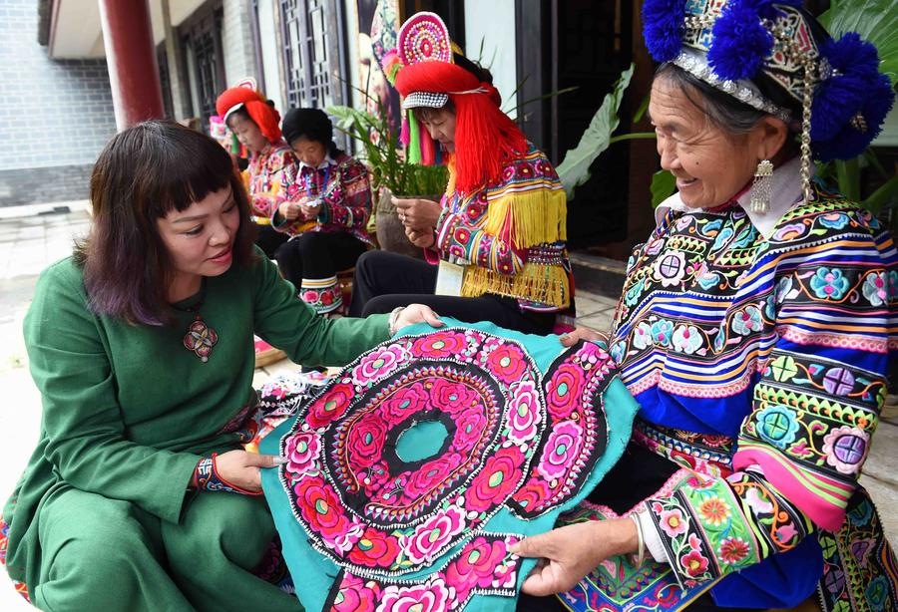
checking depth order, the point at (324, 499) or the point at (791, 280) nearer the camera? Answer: the point at (791, 280)
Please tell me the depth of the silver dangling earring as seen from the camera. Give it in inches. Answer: 43.4 inches
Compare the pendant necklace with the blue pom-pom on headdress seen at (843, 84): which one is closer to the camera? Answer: the blue pom-pom on headdress
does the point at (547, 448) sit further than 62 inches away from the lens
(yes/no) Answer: no
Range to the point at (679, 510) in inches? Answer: 40.3 inches
